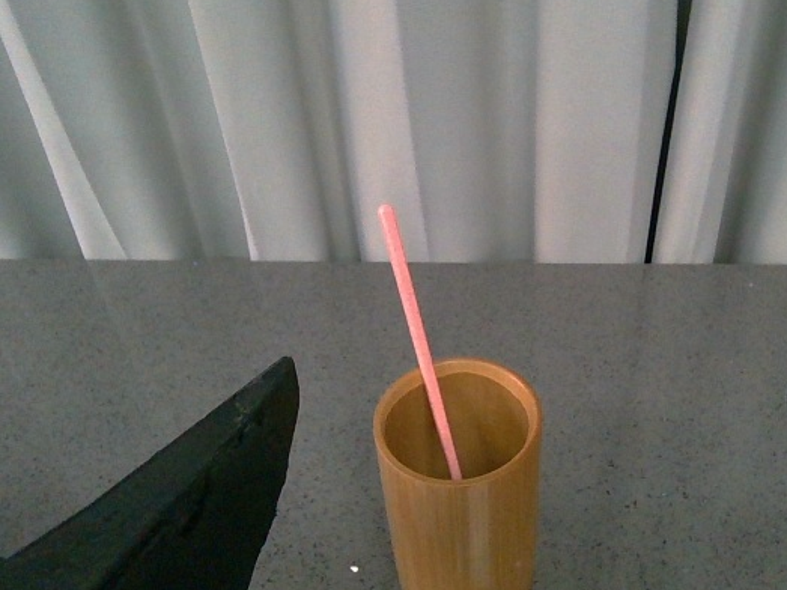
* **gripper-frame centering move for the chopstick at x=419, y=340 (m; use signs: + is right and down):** (-0.042, 0.132)
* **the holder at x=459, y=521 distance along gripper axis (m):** 0.092
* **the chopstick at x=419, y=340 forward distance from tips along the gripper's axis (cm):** 17.0
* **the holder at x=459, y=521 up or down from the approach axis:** down
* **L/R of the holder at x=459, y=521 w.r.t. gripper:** left
